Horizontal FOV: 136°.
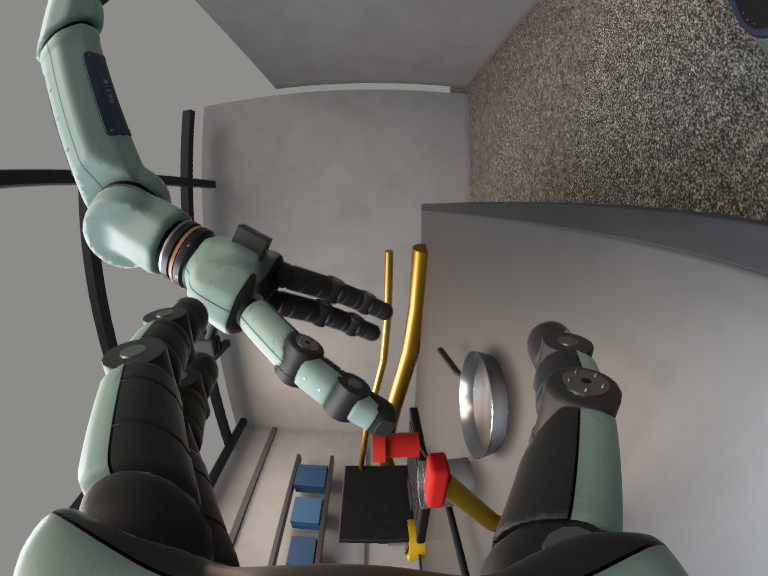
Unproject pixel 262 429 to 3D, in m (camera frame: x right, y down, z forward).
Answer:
(-1.726, 2.010, 4.077)

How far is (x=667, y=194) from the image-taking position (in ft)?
2.68

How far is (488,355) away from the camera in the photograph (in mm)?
691

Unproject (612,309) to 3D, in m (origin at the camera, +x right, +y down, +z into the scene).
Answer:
(0.260, 0.024, 0.304)

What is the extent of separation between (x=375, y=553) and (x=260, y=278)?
10.503 ft

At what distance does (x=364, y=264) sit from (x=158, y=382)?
3.52 metres

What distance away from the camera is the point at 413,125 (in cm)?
320.2

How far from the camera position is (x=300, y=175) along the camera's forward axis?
3.30m

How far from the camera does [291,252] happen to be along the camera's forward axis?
11.525ft

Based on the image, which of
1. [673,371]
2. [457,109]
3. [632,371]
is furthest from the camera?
[457,109]

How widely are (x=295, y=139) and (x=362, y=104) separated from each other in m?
0.83

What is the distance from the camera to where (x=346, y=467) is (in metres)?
2.06

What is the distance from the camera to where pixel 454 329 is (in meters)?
1.07

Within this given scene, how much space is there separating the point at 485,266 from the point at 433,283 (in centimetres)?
71.6

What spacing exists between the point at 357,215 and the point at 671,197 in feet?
9.78

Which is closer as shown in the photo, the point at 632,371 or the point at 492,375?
the point at 632,371

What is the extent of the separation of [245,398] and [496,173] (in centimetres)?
405.8

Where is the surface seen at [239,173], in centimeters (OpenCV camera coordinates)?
(-163.8, -129.8, 326.5)

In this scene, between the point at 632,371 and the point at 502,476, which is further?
the point at 502,476

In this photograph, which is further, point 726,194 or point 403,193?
point 403,193

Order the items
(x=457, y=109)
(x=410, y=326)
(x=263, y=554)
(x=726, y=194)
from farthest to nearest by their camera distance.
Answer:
(x=457, y=109) > (x=263, y=554) > (x=410, y=326) > (x=726, y=194)

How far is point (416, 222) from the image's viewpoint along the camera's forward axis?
3472 mm

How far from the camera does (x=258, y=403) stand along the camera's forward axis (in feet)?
13.12
